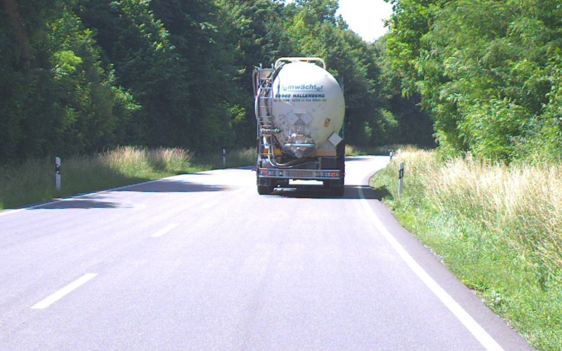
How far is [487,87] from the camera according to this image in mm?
52869

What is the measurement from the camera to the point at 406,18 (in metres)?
65.5

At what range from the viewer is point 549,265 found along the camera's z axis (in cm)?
1655

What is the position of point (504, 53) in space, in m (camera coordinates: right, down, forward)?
(5.73, -3.11, 43.18)

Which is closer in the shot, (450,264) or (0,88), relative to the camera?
(450,264)

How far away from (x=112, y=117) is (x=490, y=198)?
48661mm

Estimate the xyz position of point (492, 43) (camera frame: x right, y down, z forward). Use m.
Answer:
(5.94, -3.68, 47.24)

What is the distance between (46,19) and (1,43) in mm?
7536

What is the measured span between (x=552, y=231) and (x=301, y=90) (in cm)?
2833

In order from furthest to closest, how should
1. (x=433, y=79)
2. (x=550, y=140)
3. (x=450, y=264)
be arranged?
(x=433, y=79)
(x=550, y=140)
(x=450, y=264)

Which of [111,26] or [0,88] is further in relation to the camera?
[111,26]

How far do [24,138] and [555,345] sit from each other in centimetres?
4635

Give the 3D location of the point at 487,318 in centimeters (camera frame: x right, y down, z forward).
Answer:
(180, 124, 1474)

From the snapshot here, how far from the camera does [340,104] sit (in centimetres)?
4585

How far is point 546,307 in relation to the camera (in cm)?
1503

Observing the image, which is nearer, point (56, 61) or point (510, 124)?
point (510, 124)

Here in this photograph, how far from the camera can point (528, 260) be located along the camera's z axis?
19233 millimetres

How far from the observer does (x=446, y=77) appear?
60.3m

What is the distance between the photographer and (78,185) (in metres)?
45.8

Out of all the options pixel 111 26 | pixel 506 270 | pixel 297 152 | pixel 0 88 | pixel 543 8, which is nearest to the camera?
pixel 506 270

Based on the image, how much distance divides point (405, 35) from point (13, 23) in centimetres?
1699

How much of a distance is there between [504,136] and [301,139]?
5.56 metres

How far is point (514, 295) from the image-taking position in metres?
16.7
